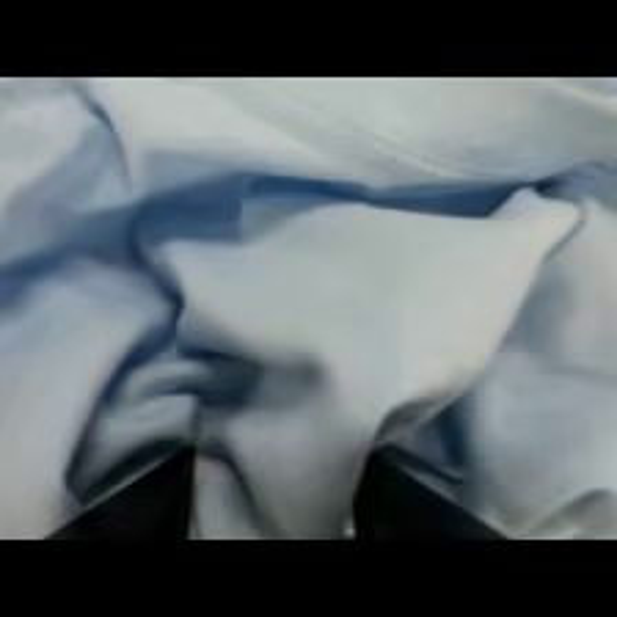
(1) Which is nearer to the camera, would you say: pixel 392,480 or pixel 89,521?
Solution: Pixel 89,521 is closest.
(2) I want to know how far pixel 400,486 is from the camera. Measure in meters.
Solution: Roughly 0.161 m from the viewpoint.
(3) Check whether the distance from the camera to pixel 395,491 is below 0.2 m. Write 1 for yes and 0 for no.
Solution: 1
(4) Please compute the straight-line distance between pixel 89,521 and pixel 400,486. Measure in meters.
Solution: Straight line: 0.076 m.
